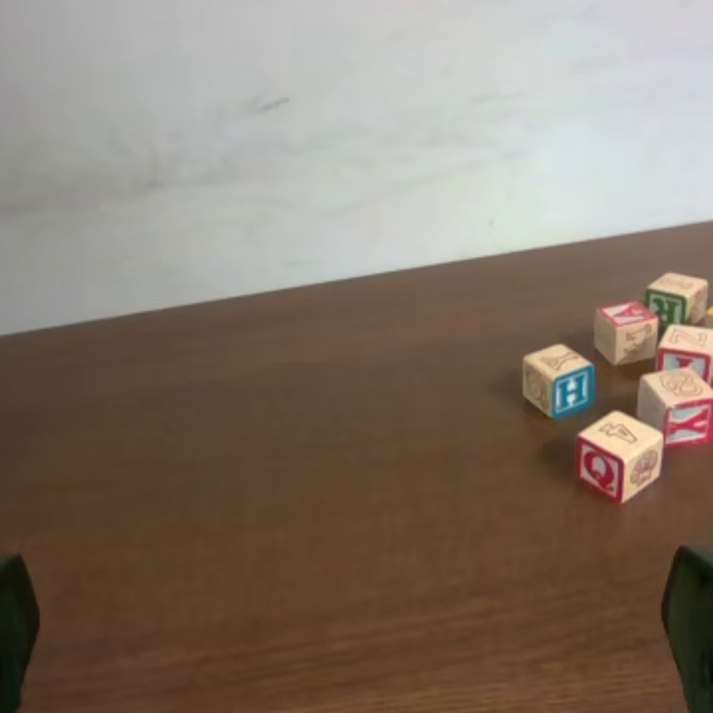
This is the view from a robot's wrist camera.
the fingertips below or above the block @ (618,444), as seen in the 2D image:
Below.
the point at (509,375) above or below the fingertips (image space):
Above.
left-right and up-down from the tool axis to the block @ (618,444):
0.13 metres to the right, 0.11 metres down.
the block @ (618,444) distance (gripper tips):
0.26 metres.
